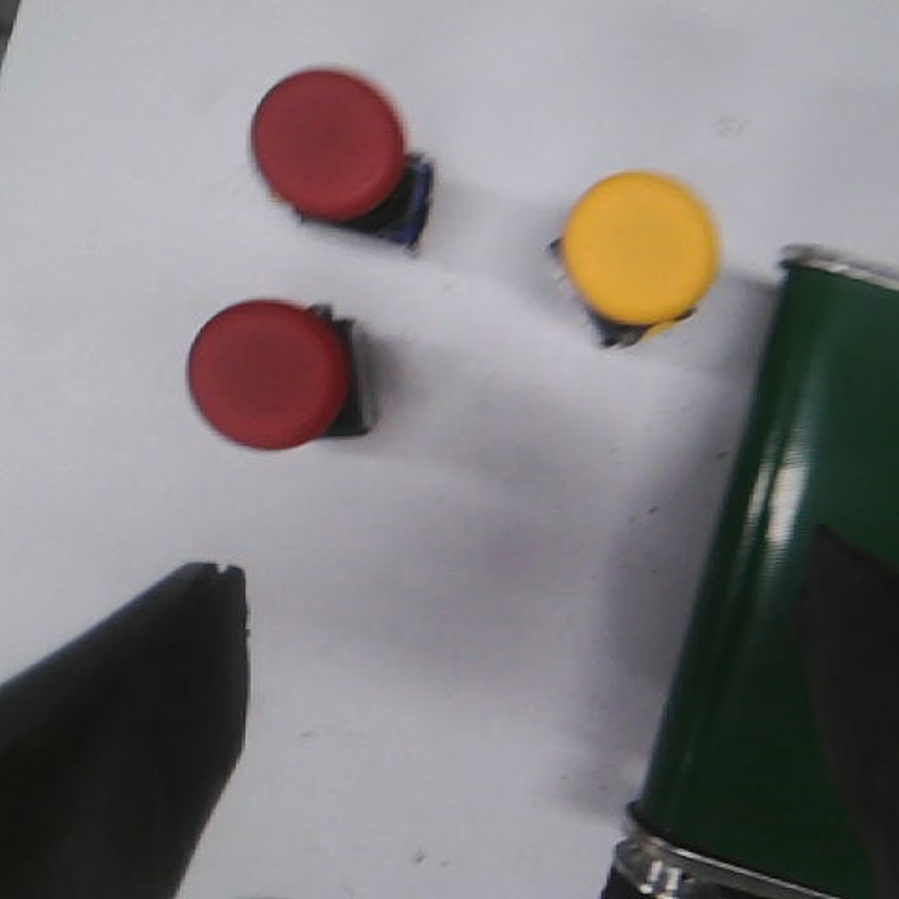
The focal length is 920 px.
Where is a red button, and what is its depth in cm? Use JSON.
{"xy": [326, 135], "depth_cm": 22.5}
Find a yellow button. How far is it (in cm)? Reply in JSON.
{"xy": [639, 238], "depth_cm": 22.4}
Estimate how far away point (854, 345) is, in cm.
23.0
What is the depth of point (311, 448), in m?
0.298
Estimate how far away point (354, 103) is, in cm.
22.6
